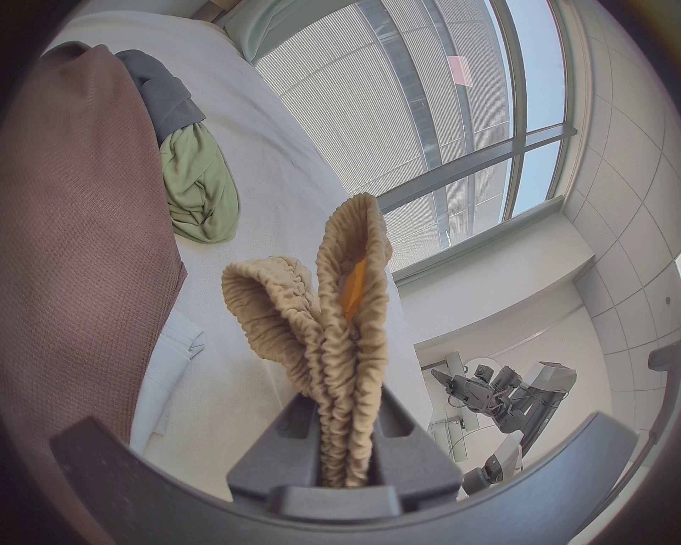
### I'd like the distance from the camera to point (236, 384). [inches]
About 5.3 in

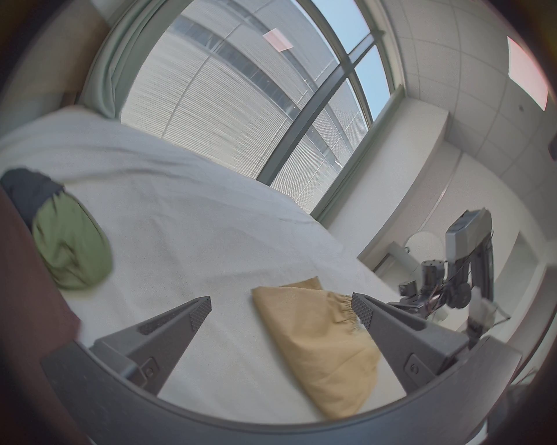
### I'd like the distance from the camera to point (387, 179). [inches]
About 66.3 in

